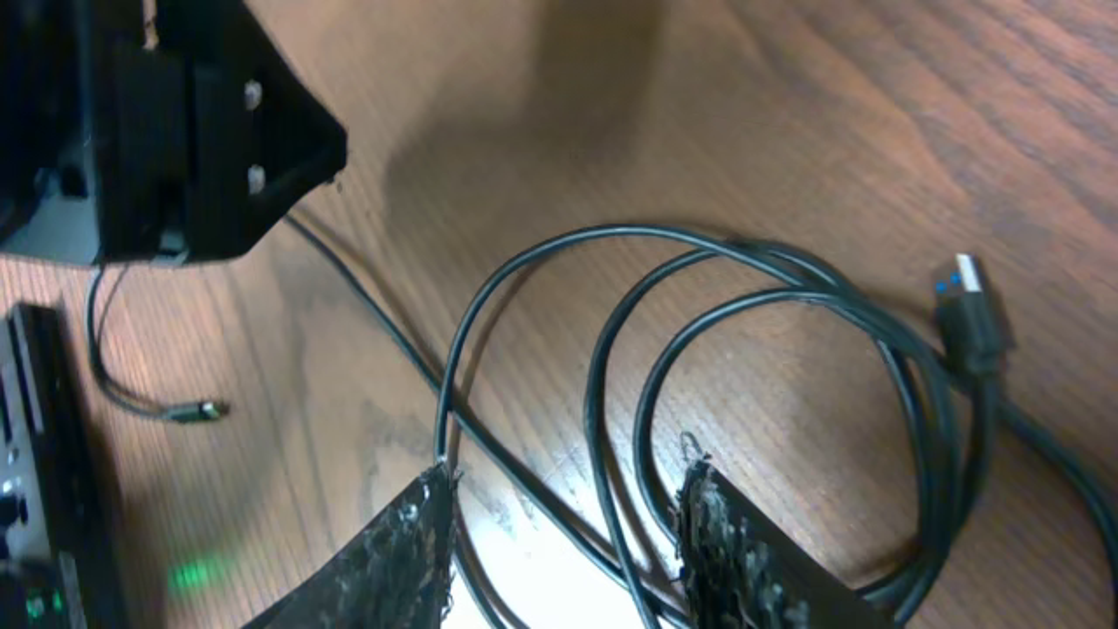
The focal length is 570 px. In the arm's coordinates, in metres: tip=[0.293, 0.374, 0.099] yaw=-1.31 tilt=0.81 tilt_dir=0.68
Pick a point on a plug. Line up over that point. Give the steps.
Plug: at (972, 322)
Going straight down, the gripper lands at: (680, 504)
Error right in the image ≈ 0.088 m
Error up in the image ≈ 0.051 m
Image right, in the arm's axes = (cos(yaw), sin(yaw)) = (cos(-1.31), sin(-1.31)) = (0.258, -0.966)
Image up, in the arm's axes = (-sin(yaw), cos(yaw)) = (0.966, 0.258)
Move = error right · image right + error up · image up = 0.088 · (0.258, -0.966) + 0.051 · (0.966, 0.258) = (0.072, -0.072) m
New position = tip + move = (0.293, 0.374) + (0.072, -0.072) = (0.365, 0.302) m
Length of the move = √(0.072² + (-0.072)²) = 0.102 m
Lined up before the move (within 0.02 m)? 0.102 ≥ 0.02, so no
